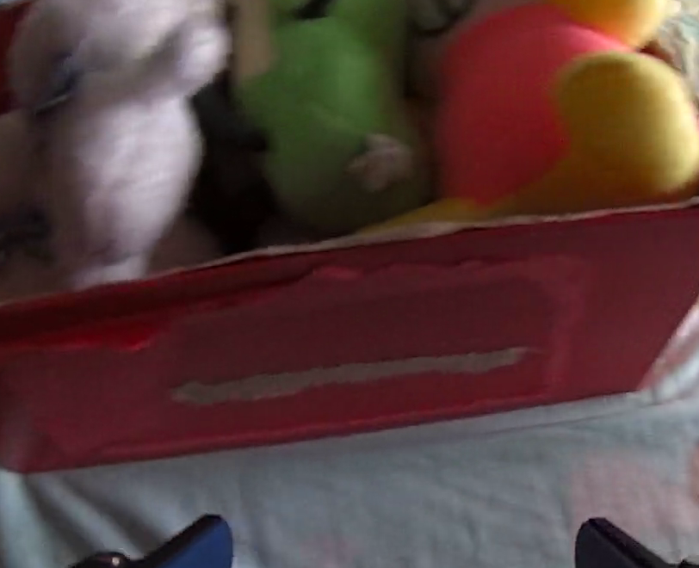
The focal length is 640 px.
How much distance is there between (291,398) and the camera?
0.222m

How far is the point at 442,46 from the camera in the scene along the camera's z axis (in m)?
0.215

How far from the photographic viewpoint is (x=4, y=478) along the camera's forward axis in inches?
10.44

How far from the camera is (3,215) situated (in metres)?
0.224

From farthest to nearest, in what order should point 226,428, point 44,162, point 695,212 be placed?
point 226,428, point 44,162, point 695,212

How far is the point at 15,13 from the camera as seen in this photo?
26.7 cm

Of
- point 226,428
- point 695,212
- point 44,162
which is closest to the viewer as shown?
point 695,212

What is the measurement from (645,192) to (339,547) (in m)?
0.174

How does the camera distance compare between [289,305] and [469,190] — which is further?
[469,190]

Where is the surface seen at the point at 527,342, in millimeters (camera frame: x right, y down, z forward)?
(59, 19, 206)

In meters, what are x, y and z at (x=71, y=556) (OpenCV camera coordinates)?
(-0.126, 0.115, 0.243)

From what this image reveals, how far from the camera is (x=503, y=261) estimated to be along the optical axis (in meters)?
0.165

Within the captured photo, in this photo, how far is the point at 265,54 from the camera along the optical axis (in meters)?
0.203

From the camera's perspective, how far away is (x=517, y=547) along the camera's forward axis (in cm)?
22.8

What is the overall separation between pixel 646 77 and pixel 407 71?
0.106 metres

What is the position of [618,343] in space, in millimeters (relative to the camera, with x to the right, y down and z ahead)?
(97, 20, 216)

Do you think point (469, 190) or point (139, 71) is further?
point (469, 190)

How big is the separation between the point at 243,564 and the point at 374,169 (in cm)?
16.1

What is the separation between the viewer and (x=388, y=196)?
0.205 metres

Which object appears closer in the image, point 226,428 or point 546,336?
point 546,336

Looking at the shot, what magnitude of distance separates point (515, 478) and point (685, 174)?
14.3cm

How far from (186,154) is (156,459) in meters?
0.145

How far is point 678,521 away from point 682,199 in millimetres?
144
